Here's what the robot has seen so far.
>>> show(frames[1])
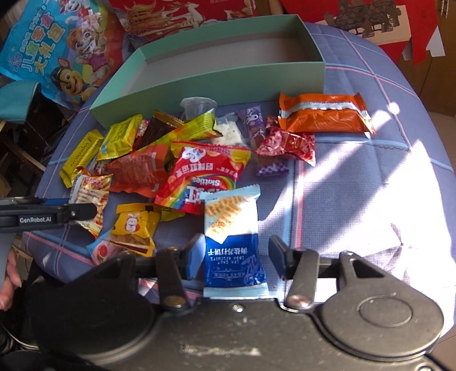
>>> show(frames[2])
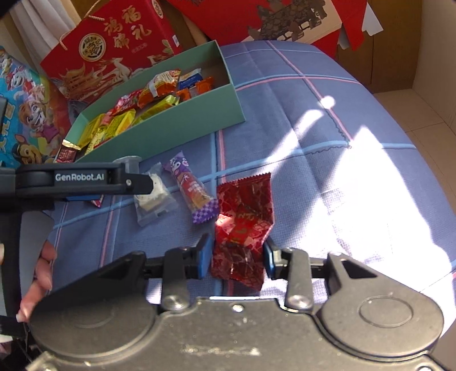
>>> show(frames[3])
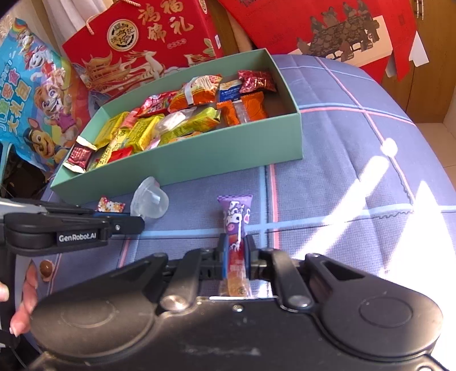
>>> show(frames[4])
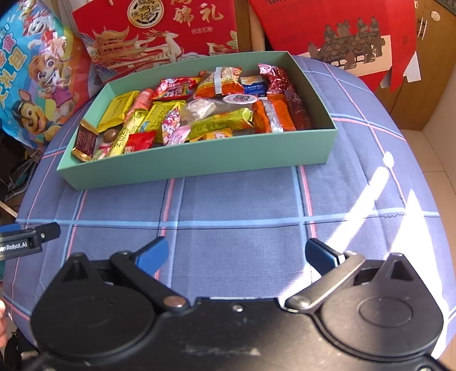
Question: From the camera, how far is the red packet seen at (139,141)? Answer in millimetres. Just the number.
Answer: 274

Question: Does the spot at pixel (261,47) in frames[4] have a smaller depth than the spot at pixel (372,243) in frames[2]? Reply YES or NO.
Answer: NO

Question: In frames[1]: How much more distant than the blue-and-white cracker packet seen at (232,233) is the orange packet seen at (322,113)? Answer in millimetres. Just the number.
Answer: 45

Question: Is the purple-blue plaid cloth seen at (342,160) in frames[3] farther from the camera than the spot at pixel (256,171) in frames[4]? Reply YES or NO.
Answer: NO

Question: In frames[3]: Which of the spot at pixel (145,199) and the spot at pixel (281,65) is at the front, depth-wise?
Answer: spot at pixel (145,199)

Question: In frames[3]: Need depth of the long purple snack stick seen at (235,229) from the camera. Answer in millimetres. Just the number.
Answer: 146

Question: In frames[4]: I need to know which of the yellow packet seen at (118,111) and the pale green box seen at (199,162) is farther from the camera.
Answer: yellow packet

